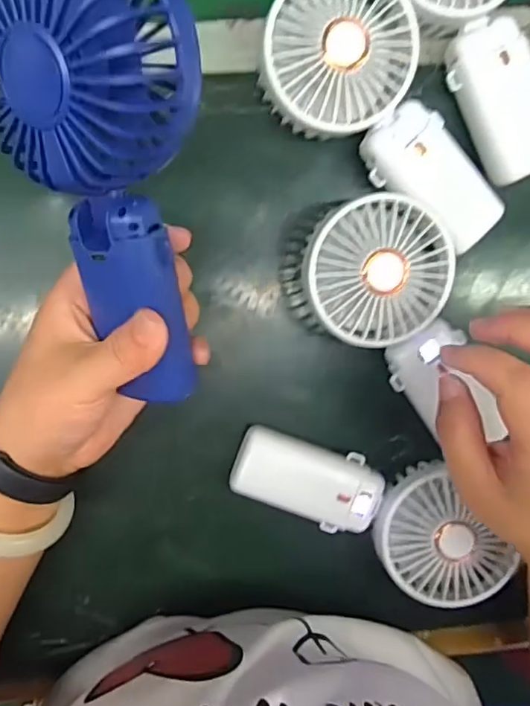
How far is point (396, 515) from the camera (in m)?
0.34
